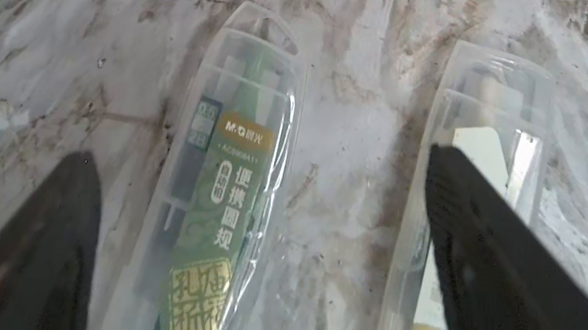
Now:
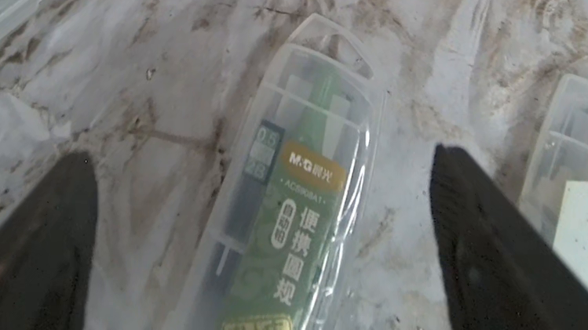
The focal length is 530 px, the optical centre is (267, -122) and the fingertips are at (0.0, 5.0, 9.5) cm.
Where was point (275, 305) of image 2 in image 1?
[215, 251]
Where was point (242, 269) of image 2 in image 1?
[186, 223]
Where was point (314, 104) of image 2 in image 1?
[248, 79]
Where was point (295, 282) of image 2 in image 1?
[232, 230]
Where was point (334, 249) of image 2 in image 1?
[265, 199]
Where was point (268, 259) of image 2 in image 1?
[208, 213]
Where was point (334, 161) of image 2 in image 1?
[265, 126]
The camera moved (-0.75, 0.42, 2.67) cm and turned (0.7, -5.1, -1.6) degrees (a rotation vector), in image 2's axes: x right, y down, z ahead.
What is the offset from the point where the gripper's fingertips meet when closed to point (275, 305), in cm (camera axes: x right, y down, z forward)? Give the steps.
Match in image 1: (215, 251)
Lens distortion: small
With the camera's turn undone = (215, 251) rotated by (-0.7, 5.1, 1.6) degrees = (252, 258)
Disparity in y = 258 − 305 = -47 px
Pixels from centre = 258 − (-122) = 380 px
Depth = (focal length × move down − pixels from centre × move ahead) ÷ disparity = (530 × 0.42 − 380 × 2.67) ÷ (-47) = (222.6 − 1014.6) ÷ (-47) = -792 ÷ (-47) = 16.9 cm
Right of the camera ≈ 0.3 cm
Down from the camera ≈ 12.8 cm
Offset = (right, down, depth) − fingertips = (0.3, 12.8, 16.9) − (0.0, 5.0, 9.5) = (0.3, 7.8, 7.4) cm
Between the fingers? no
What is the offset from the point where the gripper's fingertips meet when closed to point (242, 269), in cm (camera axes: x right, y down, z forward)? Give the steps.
Match in image 1: (186, 223)
Lens distortion: small
With the camera's turn undone = (186, 223) rotated by (-0.7, 5.1, 1.6) degrees = (224, 227)
Disparity in y = 227 − 269 = -42 px
Pixels from centre = 227 − (-122) = 349 px
Depth = (focal length × move down − pixels from centre × move ahead) ÷ disparity = (530 × 0.42 − 349 × 2.67) ÷ (-42) = (222.6 − 931.83) ÷ (-42) = -709.23 ÷ (-42) = 16.9 cm
Right of the camera ≈ -0.8 cm
Down from the camera ≈ 11.7 cm
Offset = (right, down, depth) − fingertips = (-0.8, 11.7, 16.9) − (0.0, 5.0, 9.5) = (-0.8, 6.7, 7.4) cm
Between the fingers? no
